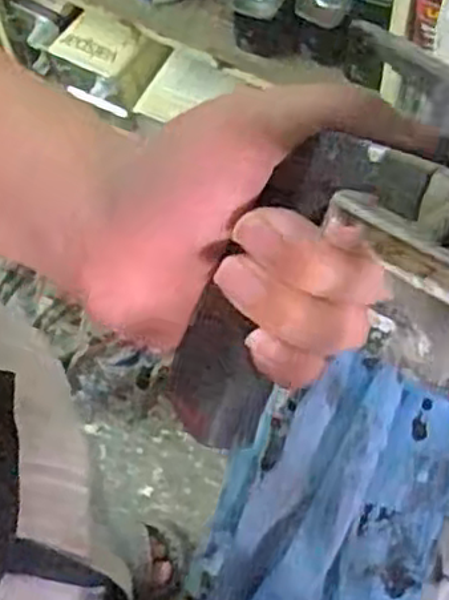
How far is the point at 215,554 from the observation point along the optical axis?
48.3 centimetres

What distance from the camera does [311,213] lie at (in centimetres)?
26.7

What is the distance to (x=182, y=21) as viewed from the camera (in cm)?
121.2

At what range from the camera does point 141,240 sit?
0.945ft

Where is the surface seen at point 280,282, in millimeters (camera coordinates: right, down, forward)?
(18, -6, 273)

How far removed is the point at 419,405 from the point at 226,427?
0.245 m

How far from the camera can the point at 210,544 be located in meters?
0.487

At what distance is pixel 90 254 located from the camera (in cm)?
29.6

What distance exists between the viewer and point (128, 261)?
11.69 inches

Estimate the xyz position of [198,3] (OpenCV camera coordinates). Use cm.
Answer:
(-3.9, -43.6, 119.0)

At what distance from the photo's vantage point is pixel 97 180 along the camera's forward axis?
0.294m

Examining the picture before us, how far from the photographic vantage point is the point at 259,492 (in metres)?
0.496

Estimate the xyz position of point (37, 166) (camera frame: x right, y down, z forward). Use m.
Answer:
(-0.069, -0.049, 0.307)
